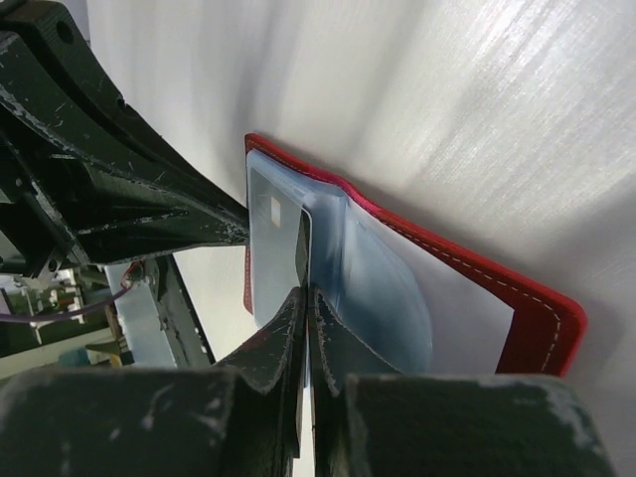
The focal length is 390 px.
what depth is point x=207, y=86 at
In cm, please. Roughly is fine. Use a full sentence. Point x=207, y=86 sits 22 cm from the camera.
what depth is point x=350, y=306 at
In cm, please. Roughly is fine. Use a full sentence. Point x=350, y=306 sits 14 cm from the camera.
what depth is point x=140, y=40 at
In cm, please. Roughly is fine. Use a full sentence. Point x=140, y=40 sits 32 cm from the camera.
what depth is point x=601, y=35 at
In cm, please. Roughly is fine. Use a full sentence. Point x=601, y=35 sits 7 cm from the camera.
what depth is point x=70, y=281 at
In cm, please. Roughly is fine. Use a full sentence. Point x=70, y=281 sits 275 cm from the camera.
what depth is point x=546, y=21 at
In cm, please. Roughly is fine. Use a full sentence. Point x=546, y=21 sits 8 cm from the camera.
